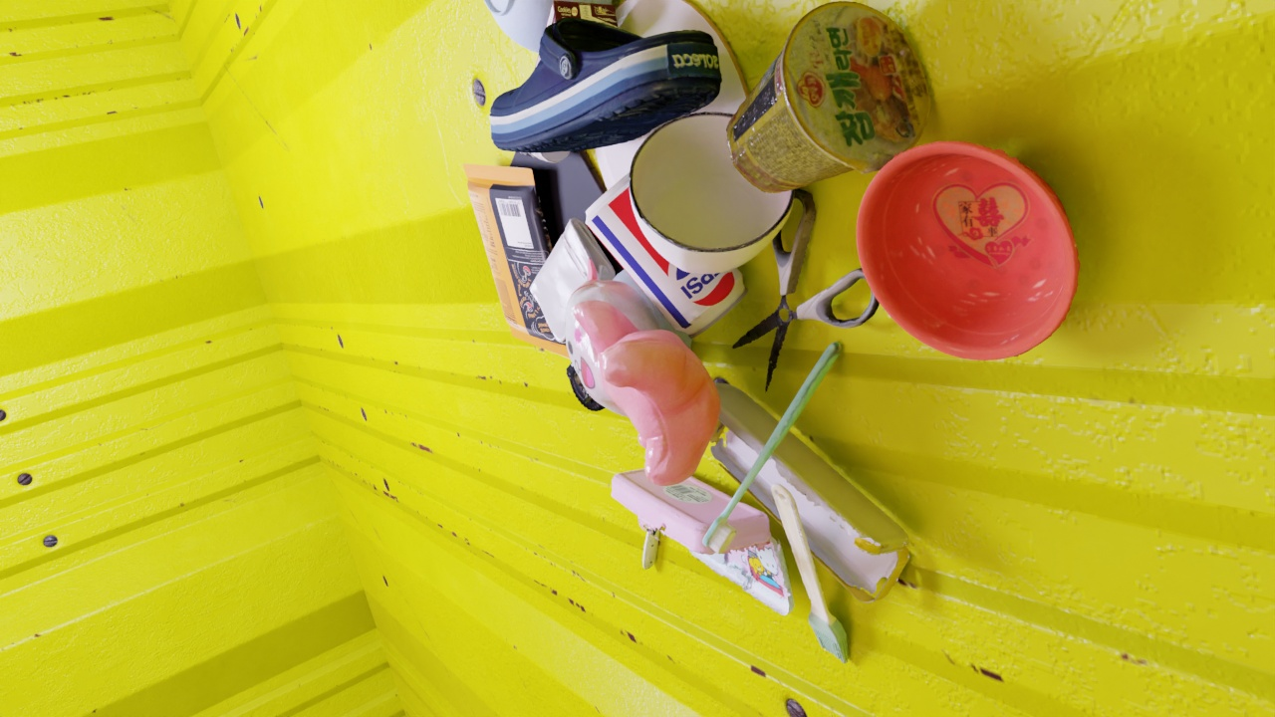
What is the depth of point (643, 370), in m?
0.701
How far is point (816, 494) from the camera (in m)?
0.686
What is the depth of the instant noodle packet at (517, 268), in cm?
103.4
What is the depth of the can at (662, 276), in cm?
73.4
